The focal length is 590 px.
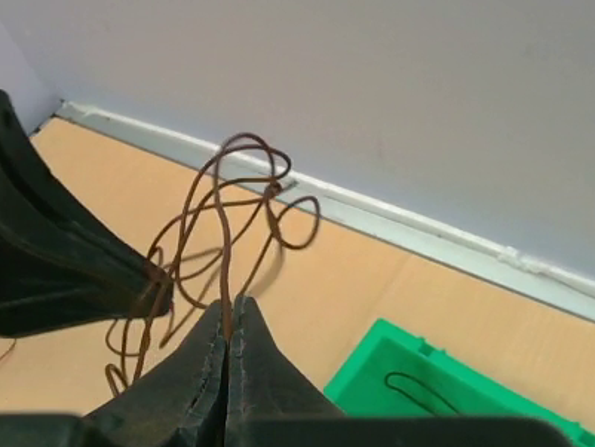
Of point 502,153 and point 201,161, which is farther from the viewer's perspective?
point 201,161

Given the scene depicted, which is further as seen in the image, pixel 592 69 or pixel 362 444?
pixel 592 69

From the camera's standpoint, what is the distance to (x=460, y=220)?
1.541 feet

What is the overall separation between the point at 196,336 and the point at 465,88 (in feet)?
0.994

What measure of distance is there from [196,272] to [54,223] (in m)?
0.283

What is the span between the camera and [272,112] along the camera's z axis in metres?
0.511

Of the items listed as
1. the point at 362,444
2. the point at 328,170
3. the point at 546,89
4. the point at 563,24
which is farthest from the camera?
the point at 328,170

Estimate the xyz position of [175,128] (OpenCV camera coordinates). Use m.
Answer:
(-0.134, -0.104, 0.638)

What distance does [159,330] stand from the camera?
1.584 feet

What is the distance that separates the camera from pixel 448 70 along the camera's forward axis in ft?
1.199

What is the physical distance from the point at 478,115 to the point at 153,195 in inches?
13.22

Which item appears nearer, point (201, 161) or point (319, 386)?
point (319, 386)

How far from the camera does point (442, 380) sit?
34.5cm

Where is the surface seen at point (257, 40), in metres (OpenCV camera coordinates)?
(-0.031, -0.139, 0.447)

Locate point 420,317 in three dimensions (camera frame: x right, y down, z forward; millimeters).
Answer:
(89, 68, 433)

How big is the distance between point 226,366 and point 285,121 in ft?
1.399

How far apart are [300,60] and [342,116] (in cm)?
5.4

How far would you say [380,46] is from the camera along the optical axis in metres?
0.383

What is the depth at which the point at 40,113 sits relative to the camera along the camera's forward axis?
76.4 centimetres

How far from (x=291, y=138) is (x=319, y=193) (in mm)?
57

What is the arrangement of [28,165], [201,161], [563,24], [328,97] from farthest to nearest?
[201,161] → [328,97] → [563,24] → [28,165]

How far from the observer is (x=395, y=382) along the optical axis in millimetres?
376

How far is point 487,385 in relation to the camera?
323 millimetres
